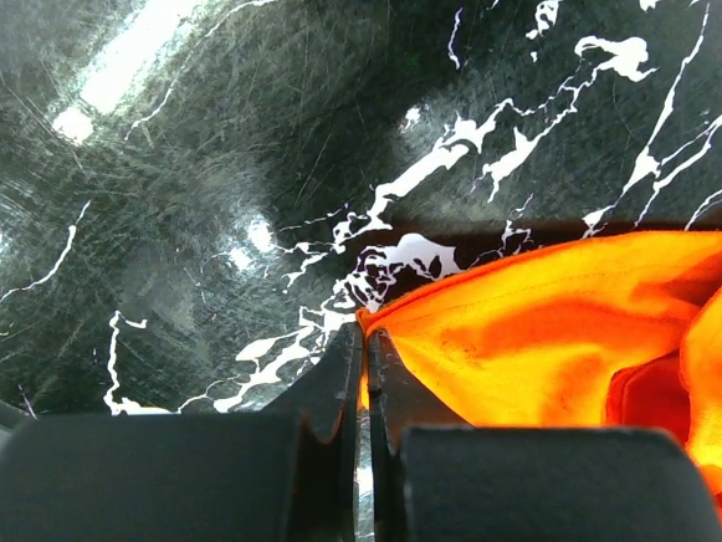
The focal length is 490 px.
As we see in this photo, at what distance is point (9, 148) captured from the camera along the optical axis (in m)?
0.13

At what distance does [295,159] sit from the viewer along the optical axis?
13.8 centimetres

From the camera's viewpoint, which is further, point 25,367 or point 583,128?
point 25,367

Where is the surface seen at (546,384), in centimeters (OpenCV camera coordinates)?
(6.6, 4.0, 16.9)

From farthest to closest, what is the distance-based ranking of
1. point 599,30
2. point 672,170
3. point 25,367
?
1. point 25,367
2. point 672,170
3. point 599,30

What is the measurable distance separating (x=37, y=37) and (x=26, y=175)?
3.8 cm

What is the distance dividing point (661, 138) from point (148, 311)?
170 mm

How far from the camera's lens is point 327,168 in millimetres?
140

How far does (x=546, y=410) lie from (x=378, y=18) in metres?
0.14

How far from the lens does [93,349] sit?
168 millimetres

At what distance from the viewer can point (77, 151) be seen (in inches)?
5.27

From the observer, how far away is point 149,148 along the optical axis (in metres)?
0.14

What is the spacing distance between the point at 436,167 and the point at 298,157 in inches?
1.58

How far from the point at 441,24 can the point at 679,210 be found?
0.324ft

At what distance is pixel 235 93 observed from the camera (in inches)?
5.06

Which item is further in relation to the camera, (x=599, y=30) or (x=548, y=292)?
(x=548, y=292)

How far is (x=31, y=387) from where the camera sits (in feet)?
0.57

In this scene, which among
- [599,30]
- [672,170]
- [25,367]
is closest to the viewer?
[599,30]

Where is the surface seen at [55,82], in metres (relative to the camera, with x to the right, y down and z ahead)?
(-0.078, -0.048, 0.125)

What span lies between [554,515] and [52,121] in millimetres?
147

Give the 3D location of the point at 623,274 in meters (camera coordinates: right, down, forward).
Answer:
(0.086, 0.001, 0.155)

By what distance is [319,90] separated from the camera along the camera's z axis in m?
0.13

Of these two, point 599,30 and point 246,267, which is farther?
point 246,267
